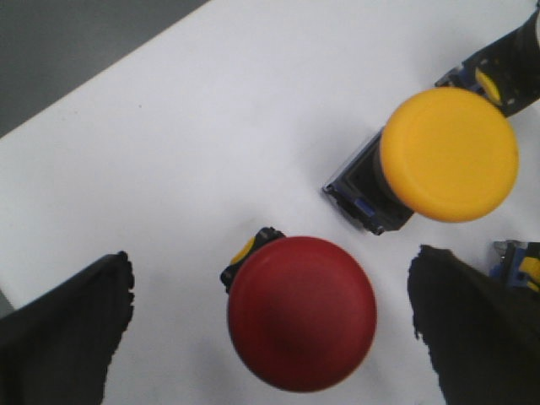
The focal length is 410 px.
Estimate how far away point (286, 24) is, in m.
0.195
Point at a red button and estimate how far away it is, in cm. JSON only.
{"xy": [301, 314], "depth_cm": 10.3}
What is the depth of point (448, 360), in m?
0.091
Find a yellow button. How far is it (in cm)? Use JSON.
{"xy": [448, 154], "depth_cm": 11.2}
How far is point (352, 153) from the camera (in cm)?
18.8
